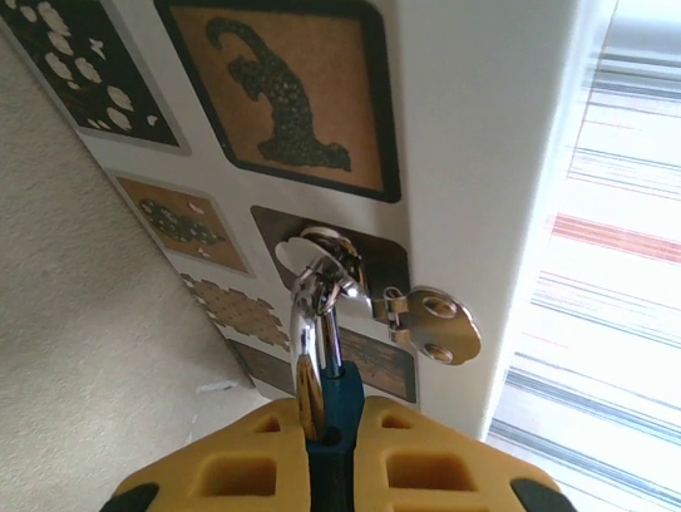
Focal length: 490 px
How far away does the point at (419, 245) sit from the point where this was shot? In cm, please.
6.7 cm

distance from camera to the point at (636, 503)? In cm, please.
61.0 cm

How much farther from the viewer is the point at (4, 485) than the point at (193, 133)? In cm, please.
3.1 cm

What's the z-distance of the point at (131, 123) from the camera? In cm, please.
7.6 cm

